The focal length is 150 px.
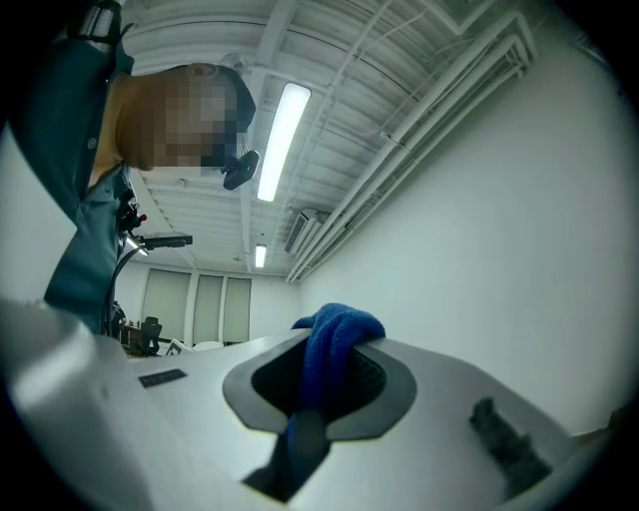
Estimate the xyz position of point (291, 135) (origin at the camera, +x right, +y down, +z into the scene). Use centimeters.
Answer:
(-25.2, -97.2, 100.3)

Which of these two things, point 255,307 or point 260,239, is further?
point 255,307

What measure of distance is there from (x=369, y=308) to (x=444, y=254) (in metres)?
1.107

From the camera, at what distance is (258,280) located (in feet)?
13.813

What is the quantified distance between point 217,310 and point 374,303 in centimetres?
404.9

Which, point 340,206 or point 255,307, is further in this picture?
point 255,307

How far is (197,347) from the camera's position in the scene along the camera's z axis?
2582 mm

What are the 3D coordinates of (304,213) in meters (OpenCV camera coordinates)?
(-0.268, -0.626, 2.131)

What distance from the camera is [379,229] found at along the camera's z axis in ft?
5.782

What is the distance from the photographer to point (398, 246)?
149.1 cm

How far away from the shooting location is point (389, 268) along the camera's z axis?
1.577 metres

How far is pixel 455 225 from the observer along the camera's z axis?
945mm

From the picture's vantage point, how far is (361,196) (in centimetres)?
159.1

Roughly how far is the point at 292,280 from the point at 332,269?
2037 mm

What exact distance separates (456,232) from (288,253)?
280.1 centimetres

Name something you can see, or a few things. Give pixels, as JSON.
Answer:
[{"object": "cloth", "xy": [334, 343]}]

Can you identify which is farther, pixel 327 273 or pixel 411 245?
pixel 327 273

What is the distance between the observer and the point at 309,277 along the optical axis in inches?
154.59
